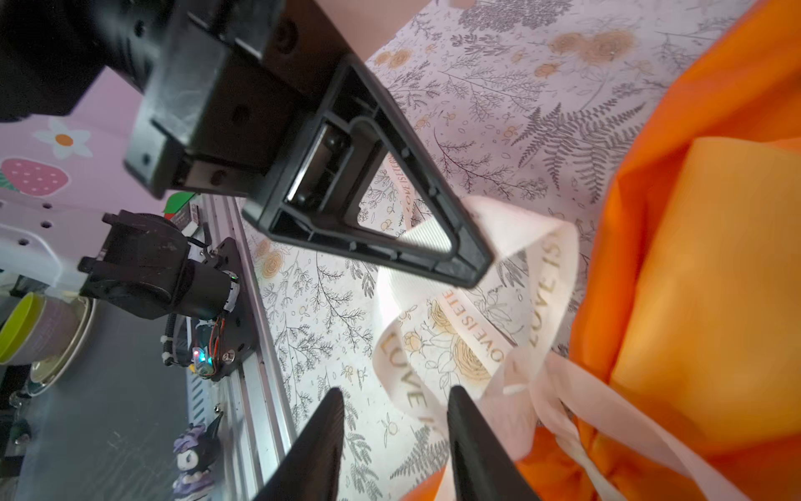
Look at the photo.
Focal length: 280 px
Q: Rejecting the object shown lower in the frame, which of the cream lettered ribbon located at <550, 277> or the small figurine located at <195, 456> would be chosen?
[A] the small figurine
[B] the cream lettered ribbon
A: B
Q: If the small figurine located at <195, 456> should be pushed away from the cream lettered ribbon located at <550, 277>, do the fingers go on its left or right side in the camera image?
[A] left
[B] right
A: B
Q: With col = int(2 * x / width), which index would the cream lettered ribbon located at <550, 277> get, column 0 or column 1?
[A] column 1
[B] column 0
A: A
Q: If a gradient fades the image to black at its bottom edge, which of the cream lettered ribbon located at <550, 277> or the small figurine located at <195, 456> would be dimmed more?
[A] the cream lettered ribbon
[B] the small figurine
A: B
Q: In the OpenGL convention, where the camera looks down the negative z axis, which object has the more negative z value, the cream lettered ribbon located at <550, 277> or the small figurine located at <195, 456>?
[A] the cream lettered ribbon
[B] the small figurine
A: B
